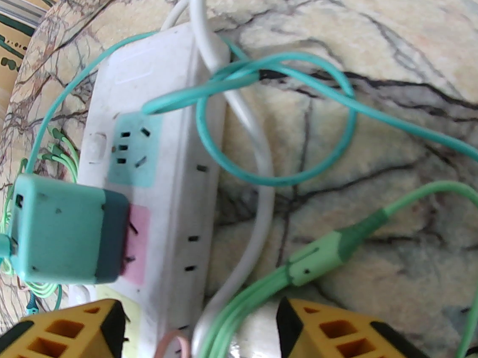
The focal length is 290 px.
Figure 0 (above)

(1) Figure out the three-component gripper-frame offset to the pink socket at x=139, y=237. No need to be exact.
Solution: That's 3 cm left, 0 cm up and 3 cm forward.
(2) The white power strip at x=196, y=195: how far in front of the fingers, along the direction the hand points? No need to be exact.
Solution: Approx. 4 cm.
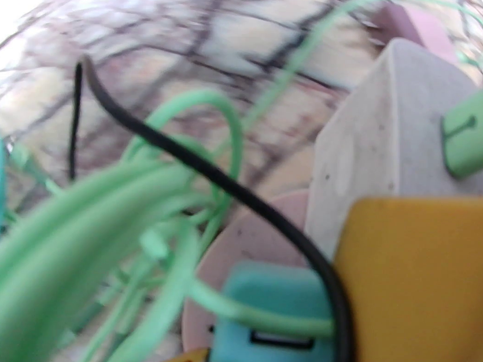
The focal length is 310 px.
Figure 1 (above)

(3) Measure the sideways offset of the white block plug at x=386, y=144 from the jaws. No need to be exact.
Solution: That's 3 cm right.
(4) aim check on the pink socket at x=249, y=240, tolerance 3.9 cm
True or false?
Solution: true
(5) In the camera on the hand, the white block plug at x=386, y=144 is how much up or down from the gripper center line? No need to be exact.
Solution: Moving 7 cm up aligns it.
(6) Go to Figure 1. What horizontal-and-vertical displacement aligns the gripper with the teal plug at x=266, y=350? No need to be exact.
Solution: Shift 1 cm right and 3 cm up.
